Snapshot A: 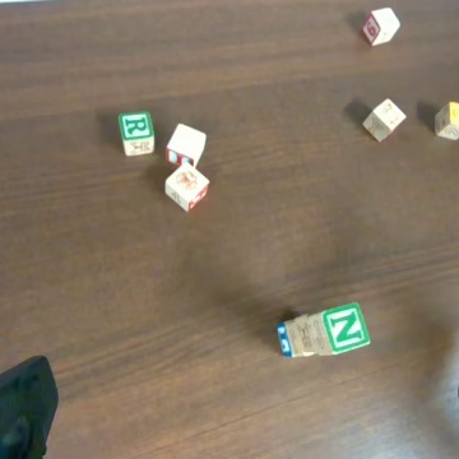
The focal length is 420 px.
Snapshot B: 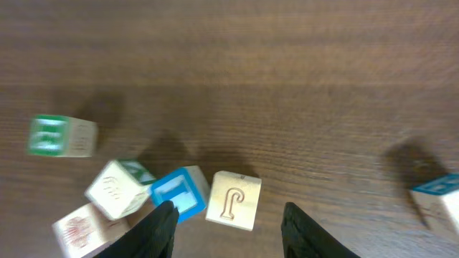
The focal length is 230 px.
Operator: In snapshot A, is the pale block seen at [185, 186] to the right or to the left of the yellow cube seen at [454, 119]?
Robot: Left
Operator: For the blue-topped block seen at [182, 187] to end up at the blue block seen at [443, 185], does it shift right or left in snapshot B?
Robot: Right
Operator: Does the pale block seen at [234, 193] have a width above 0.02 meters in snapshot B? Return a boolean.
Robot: True
